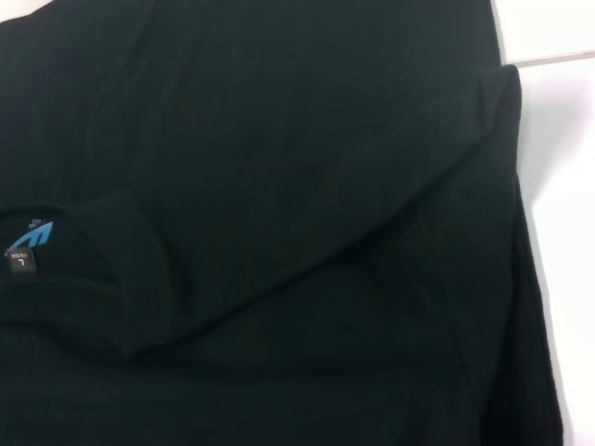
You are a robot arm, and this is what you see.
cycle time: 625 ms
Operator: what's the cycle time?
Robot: 625 ms
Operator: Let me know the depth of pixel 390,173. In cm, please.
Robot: 28 centimetres
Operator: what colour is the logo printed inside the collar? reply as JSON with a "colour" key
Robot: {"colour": "blue"}
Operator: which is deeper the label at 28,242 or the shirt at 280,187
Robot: the label
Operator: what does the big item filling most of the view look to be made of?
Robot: soft fabric
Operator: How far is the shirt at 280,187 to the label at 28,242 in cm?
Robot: 17 centimetres
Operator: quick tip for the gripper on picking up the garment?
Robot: pinch a raised fold, lift slowly
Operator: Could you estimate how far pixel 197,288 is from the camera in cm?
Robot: 29 centimetres
